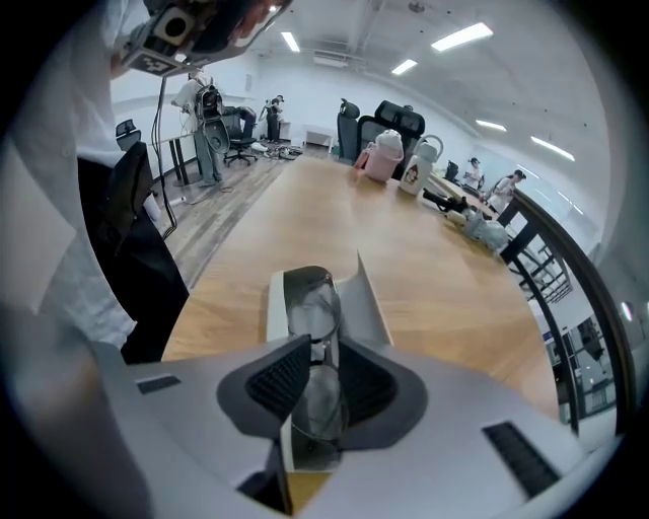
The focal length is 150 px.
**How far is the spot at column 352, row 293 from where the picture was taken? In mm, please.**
The spot at column 352, row 293 sits about 164 millimetres away.

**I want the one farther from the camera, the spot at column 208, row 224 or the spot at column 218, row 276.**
The spot at column 208, row 224 lies farther out.

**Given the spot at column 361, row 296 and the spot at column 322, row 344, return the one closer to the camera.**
The spot at column 322, row 344 is closer.

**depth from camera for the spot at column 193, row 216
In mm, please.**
Maybe 1223 millimetres.

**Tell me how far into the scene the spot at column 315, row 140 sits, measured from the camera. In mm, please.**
Approximately 4096 millimetres.

